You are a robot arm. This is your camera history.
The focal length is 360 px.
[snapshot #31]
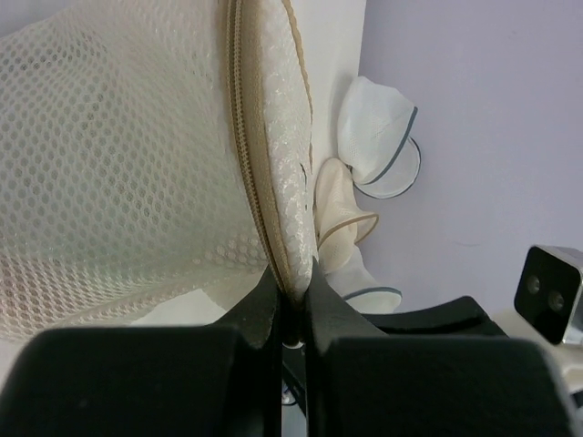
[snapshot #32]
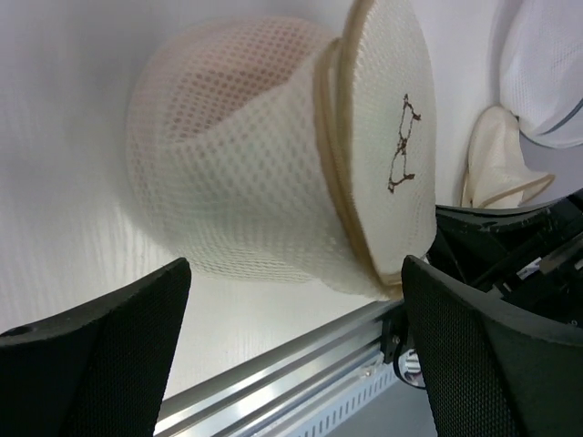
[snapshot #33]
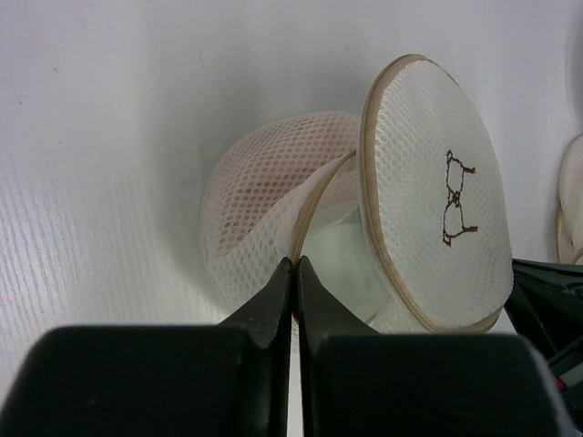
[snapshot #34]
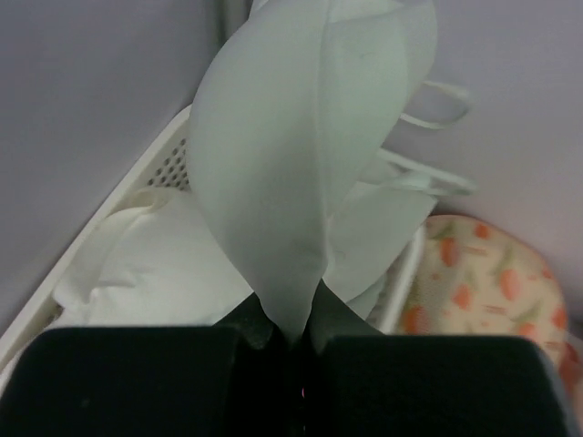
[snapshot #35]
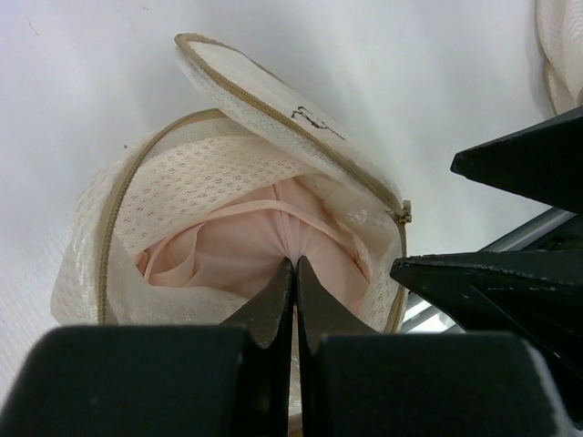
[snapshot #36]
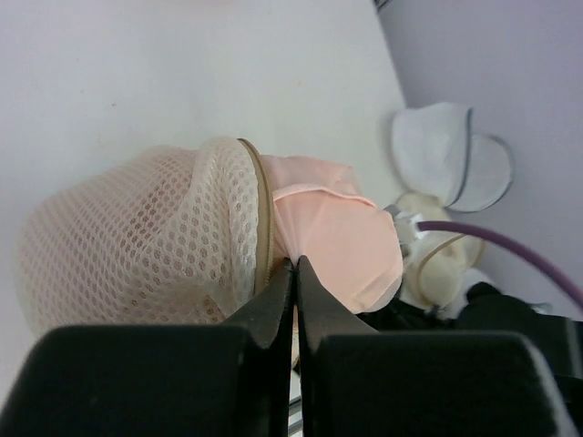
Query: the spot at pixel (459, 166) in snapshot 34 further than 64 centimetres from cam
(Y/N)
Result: N
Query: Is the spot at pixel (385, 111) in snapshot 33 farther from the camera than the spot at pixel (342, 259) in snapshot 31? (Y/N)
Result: N
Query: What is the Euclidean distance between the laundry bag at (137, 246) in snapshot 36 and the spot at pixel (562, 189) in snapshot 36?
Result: roughly 67.3 centimetres
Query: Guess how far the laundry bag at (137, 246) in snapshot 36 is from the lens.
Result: roughly 16.4 centimetres
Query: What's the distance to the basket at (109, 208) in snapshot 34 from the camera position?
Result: roughly 25.8 centimetres
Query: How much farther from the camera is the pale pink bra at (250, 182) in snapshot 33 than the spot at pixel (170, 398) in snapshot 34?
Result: 16.5 centimetres
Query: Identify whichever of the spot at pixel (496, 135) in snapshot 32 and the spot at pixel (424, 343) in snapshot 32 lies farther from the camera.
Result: the spot at pixel (496, 135) in snapshot 32
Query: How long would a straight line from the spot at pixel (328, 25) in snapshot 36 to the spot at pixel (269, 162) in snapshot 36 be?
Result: roughly 58.3 centimetres
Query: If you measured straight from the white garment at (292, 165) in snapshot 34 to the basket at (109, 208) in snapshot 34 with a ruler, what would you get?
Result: roughly 20.8 centimetres
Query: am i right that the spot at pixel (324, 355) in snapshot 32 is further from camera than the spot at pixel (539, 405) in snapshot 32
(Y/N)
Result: Y
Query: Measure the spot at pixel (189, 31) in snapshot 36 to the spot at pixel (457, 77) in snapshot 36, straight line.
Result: roughly 53.0 centimetres
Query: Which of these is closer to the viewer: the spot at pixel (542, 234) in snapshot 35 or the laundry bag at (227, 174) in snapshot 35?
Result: the laundry bag at (227, 174) in snapshot 35
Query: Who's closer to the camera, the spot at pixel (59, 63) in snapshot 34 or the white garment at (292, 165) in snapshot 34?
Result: the white garment at (292, 165) in snapshot 34
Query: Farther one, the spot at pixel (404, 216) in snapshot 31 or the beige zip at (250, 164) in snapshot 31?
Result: the spot at pixel (404, 216) in snapshot 31
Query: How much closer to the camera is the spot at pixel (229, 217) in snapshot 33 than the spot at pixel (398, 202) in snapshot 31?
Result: 55.4 centimetres
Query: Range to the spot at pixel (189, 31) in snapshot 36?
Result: roughly 44.8 centimetres
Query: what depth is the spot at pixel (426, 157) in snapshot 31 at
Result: roughly 72.2 centimetres
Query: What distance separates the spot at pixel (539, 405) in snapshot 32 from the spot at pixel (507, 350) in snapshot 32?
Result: roughly 1.1 centimetres
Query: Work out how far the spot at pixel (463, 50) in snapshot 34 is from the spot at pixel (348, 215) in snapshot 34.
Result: roughly 14.2 centimetres
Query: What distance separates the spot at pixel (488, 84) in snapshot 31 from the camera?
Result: roughly 67.4 centimetres
